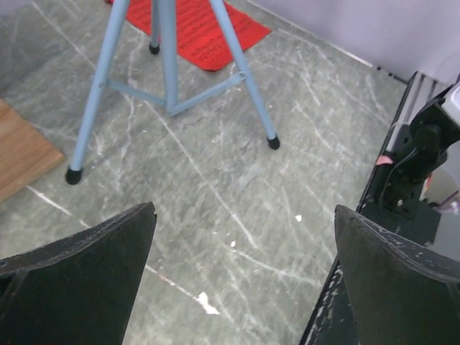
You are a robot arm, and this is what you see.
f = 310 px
Report the depth value at the tripod leg at <75, 163>. [m] Return JSON. Answer: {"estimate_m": 0.399}
How far to the side of the end effector does the tripod leg at <75, 163> lie, in m? Return JSON. Positive means right. Answer: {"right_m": -0.229}
